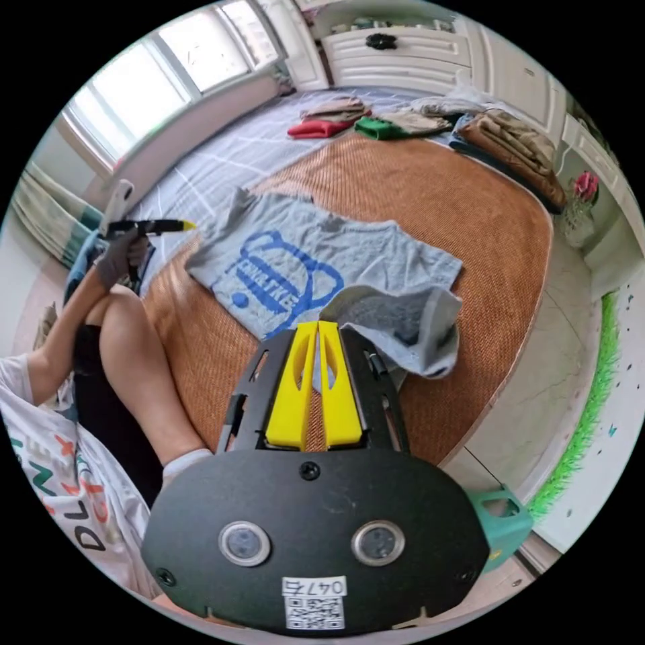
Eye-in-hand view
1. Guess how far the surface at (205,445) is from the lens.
I'd estimate 25.7 centimeters.
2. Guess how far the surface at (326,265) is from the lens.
I'd estimate 31.1 centimeters.
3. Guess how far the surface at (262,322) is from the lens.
I'd estimate 29.1 centimeters.
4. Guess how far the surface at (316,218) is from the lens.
I'd estimate 33.9 centimeters.
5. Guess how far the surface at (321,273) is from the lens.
I'd estimate 30.8 centimeters.
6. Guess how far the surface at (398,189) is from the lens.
I'd estimate 35.2 centimeters.
